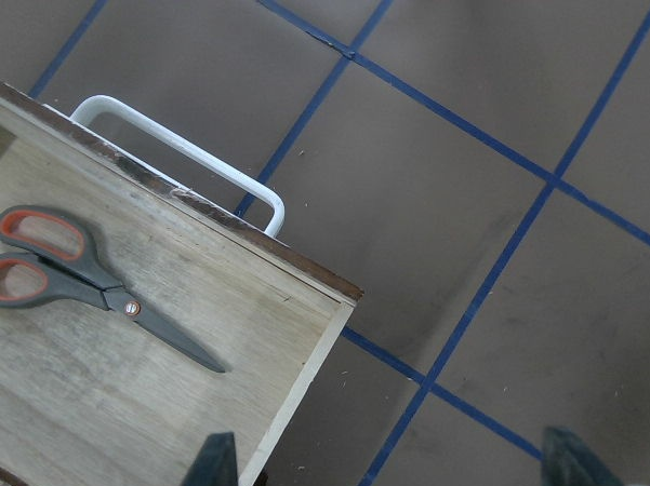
the scissors side-to-side offset from the jaws - left by 21.8 cm
approach-axis distance from the jaw tips to the scissors - 20.4 cm
Vertical direction from the gripper axis to the scissors in wrist view - up
